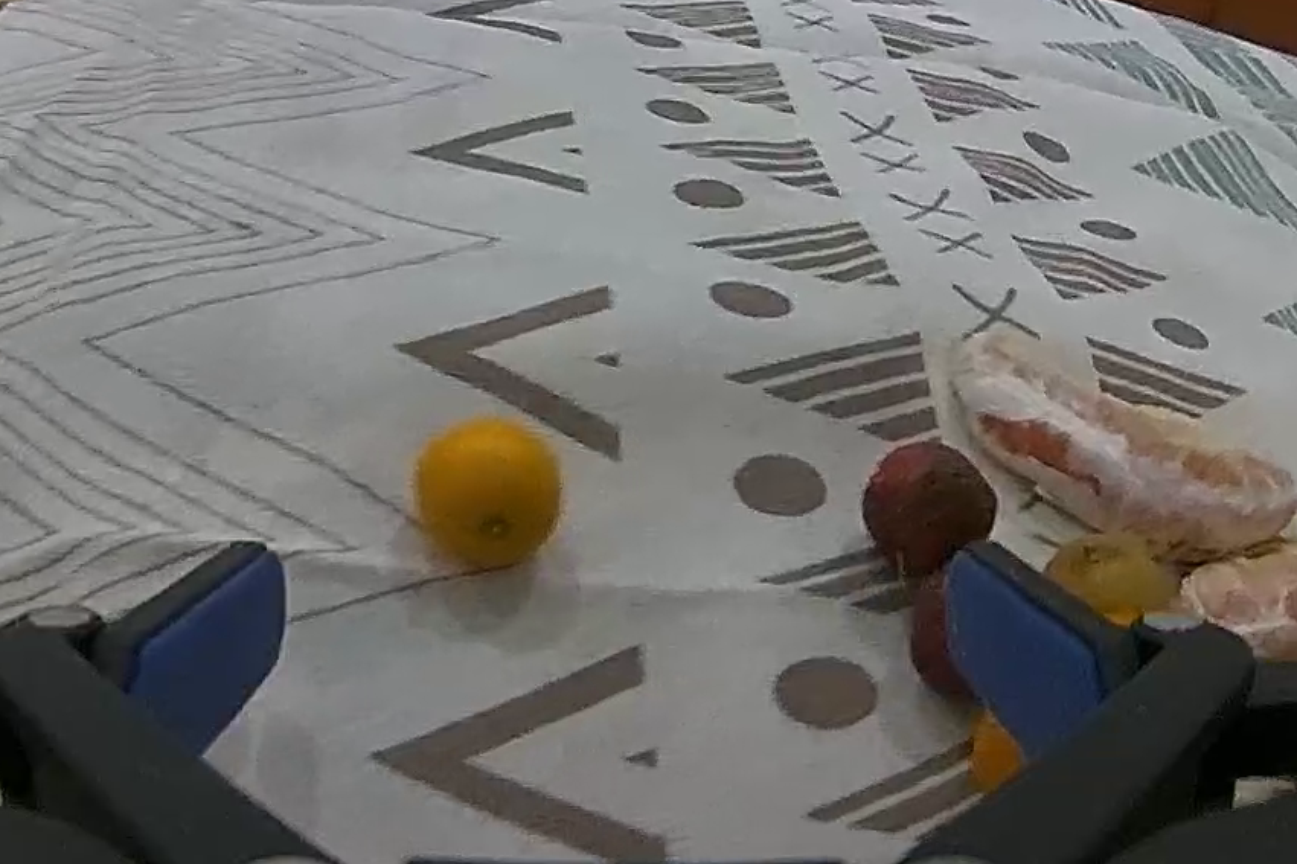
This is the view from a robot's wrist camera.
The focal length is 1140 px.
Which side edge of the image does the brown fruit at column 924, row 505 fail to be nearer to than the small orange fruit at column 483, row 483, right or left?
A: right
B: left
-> B: left
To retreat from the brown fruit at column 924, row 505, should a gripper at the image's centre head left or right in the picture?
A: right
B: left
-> B: left
